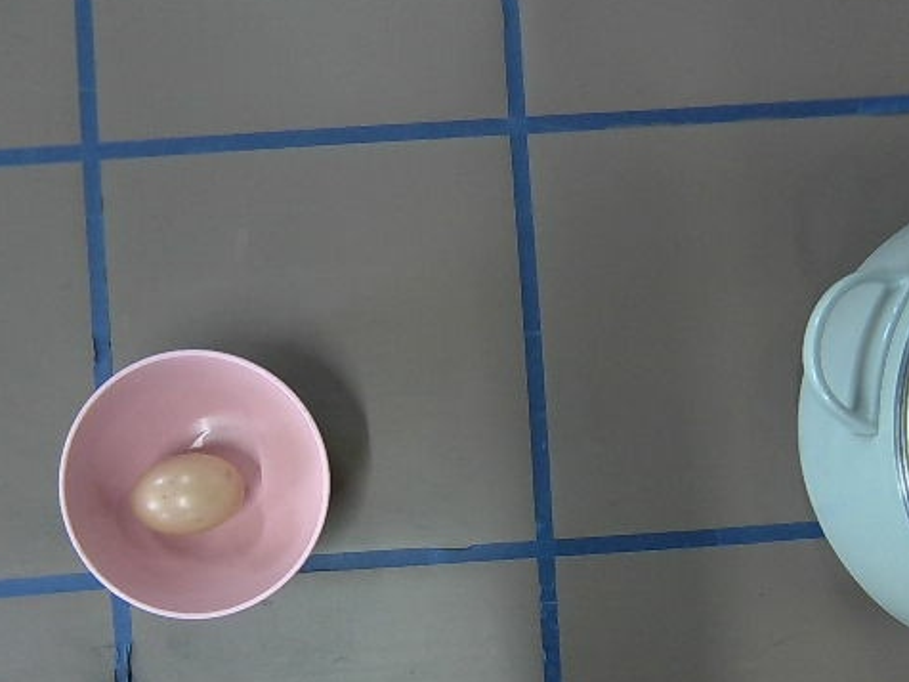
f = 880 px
Question: I need the width of the egg.
Answer: 0.060 meters.

Question: Estimate how far from the lens the egg is.
Answer: 0.467 meters.

